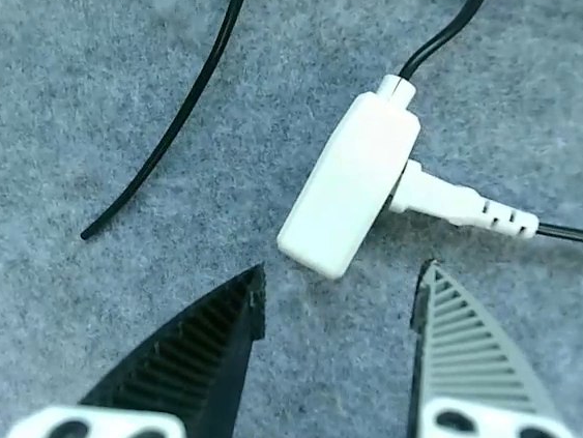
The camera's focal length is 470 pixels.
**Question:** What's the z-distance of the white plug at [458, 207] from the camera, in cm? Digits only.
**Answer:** 14.4

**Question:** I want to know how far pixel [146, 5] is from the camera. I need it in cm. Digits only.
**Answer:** 19.4

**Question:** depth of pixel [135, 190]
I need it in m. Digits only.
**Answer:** 0.195

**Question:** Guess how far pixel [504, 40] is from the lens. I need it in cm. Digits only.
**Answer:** 15.4

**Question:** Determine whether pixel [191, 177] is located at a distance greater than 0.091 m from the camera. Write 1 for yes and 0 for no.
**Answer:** 1

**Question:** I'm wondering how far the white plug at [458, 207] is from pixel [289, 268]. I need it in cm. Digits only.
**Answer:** 6.5

